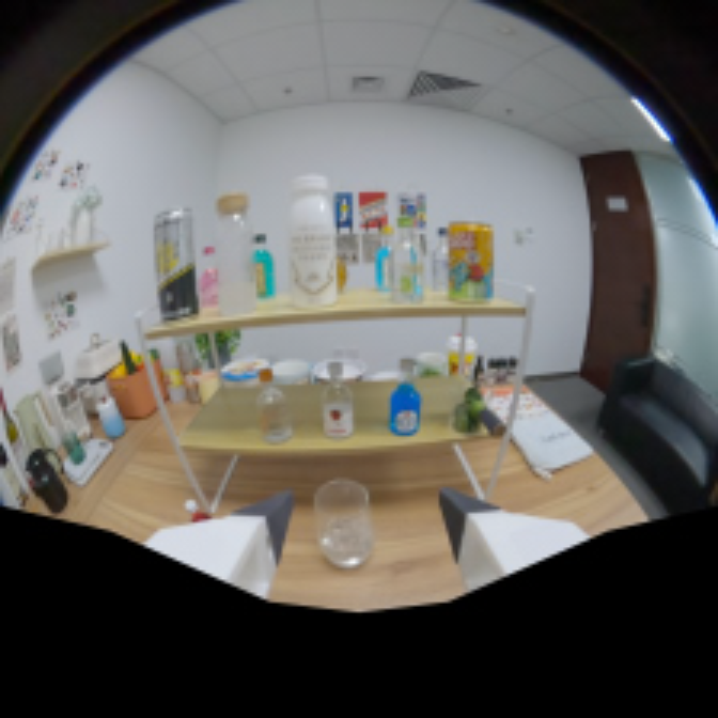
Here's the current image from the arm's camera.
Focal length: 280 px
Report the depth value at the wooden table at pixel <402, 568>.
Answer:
about 0.30 metres
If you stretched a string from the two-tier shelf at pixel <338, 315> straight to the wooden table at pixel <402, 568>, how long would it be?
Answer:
about 0.34 metres
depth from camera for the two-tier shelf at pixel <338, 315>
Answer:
about 0.28 metres
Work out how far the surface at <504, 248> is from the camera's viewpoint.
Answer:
about 1.97 metres
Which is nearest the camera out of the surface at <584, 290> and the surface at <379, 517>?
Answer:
the surface at <379, 517>
